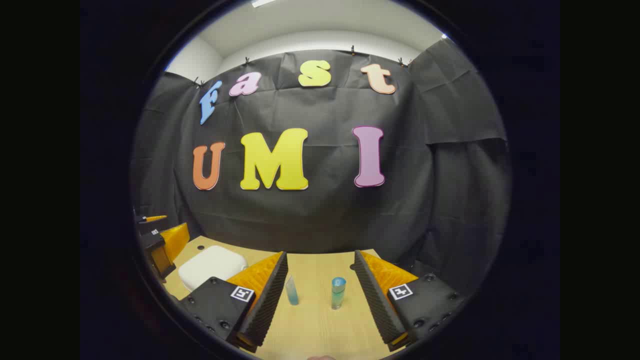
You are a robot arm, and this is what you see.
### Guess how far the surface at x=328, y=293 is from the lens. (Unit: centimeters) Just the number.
43.0

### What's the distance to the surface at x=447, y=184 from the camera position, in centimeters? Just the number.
72.4

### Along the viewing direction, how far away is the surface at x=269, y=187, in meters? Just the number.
0.742

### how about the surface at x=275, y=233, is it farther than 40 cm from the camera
Yes.

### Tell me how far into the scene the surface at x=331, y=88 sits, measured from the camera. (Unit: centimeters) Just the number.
75.2

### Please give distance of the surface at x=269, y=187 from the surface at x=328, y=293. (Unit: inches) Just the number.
23.3

